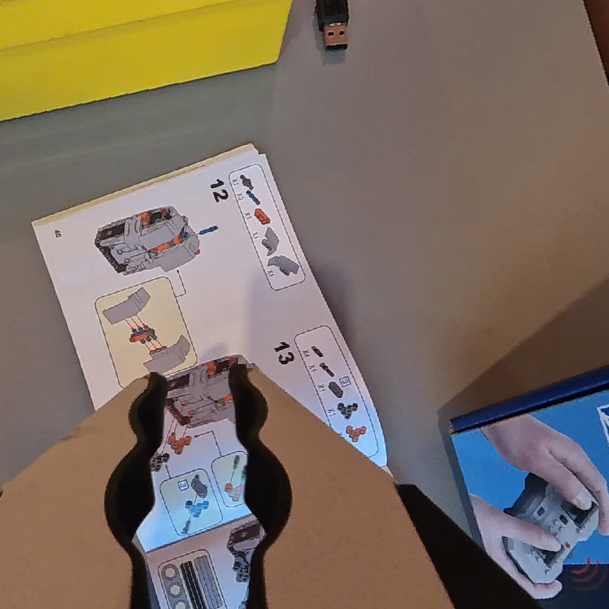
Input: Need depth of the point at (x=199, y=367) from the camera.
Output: 0.276 m
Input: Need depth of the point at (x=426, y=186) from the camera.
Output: 0.336 m
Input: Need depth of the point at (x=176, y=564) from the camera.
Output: 0.240 m
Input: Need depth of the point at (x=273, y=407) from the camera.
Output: 0.115 m
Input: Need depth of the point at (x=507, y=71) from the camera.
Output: 0.367 m
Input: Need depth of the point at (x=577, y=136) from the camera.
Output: 0.358 m
